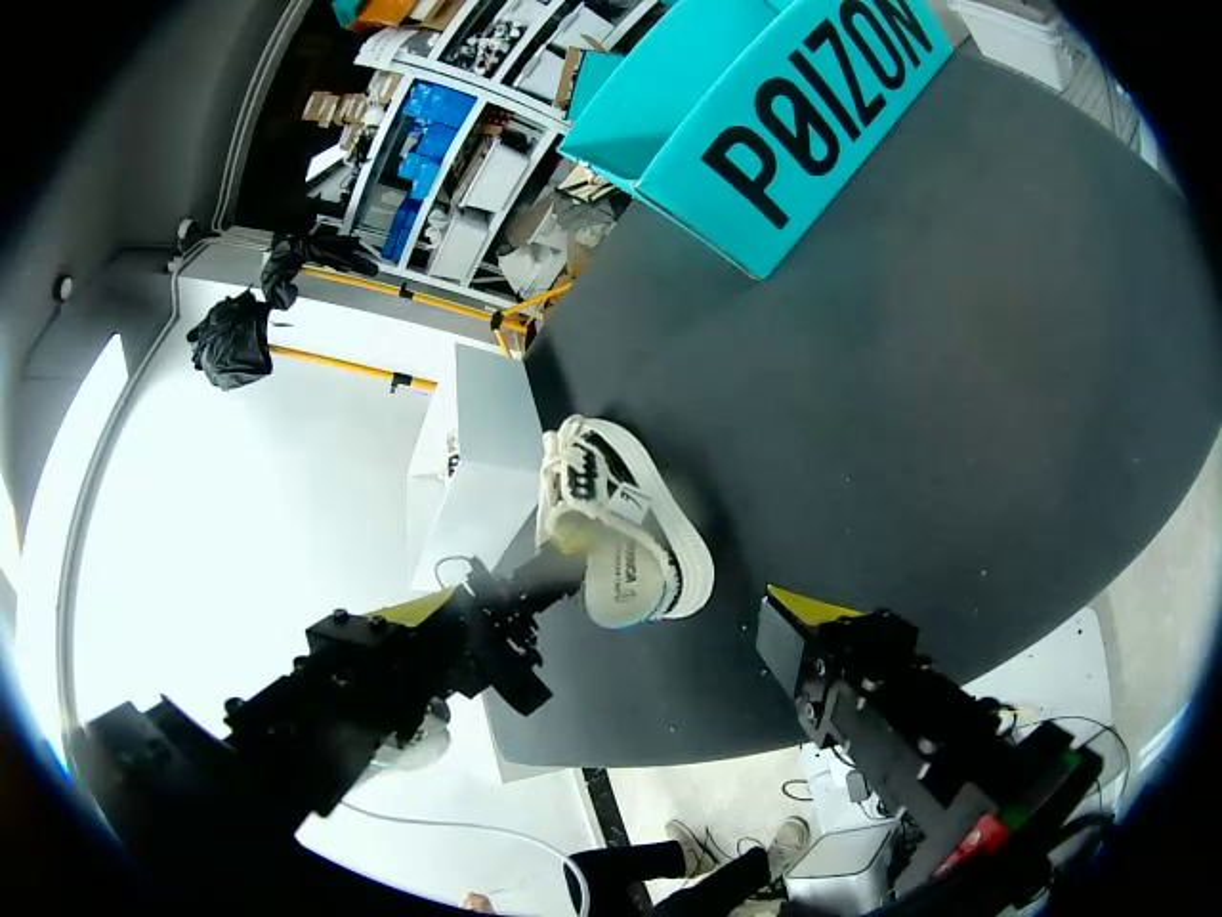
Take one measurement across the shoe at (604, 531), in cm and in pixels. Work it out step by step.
Real size ≈ 10.1 cm
Endpoints: (569, 554), (669, 491)
Size in the image = √((669 - 569)² + (554 - 491)²) = 118 px
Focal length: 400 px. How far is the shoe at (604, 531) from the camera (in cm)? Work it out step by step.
Distance = focal length × real size / size in the image = 400 × 10.1 / 118 = 34.2 cm
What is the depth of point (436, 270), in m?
2.062
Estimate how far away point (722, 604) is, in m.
0.306
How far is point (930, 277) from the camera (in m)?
0.196
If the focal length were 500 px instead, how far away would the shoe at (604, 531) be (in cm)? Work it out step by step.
Distance = focal length × real size / size in the image = 500 × 10.1 / 118 = 42.8 cm
